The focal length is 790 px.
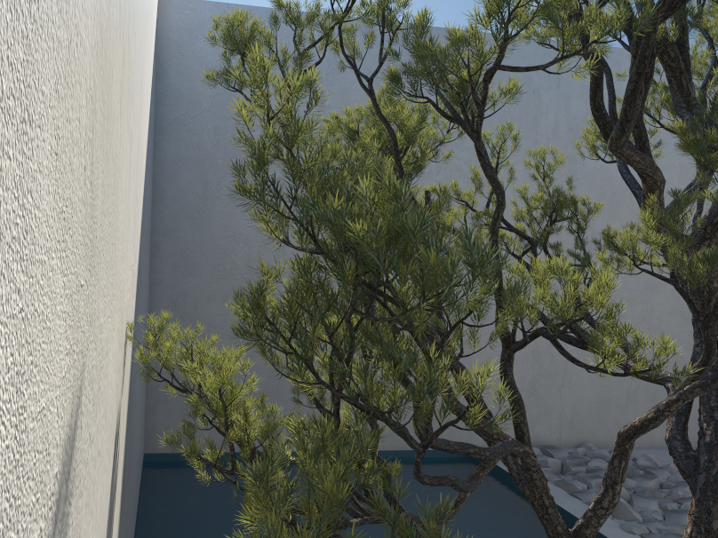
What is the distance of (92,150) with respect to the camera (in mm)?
1076

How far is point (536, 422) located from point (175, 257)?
2.64m

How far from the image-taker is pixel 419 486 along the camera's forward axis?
14.7ft

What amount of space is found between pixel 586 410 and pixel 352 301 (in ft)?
15.5

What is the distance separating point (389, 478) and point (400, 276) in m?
1.46

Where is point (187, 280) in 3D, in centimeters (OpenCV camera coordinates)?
(-105, 7, 478)

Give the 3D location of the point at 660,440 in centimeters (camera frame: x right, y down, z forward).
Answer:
(214, 122, 558)

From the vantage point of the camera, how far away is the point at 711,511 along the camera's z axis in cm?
220

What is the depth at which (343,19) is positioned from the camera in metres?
2.01

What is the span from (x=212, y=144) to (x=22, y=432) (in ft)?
14.2

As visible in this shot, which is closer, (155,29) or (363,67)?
(155,29)

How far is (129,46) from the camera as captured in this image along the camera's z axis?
1869 millimetres

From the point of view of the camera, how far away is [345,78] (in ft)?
16.3

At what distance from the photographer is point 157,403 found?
4752mm

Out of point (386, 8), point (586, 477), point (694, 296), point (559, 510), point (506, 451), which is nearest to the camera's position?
point (506, 451)

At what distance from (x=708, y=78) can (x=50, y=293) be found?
8.68 feet

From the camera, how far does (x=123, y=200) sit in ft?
5.93

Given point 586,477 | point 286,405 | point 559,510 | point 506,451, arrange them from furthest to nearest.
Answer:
point 286,405 > point 586,477 > point 559,510 > point 506,451

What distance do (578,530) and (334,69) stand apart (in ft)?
11.6

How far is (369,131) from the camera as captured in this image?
2342 mm

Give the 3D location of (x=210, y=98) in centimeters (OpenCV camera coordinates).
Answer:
(-90, -103, 479)

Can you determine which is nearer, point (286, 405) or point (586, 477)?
point (586, 477)

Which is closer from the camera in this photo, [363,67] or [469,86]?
[469,86]
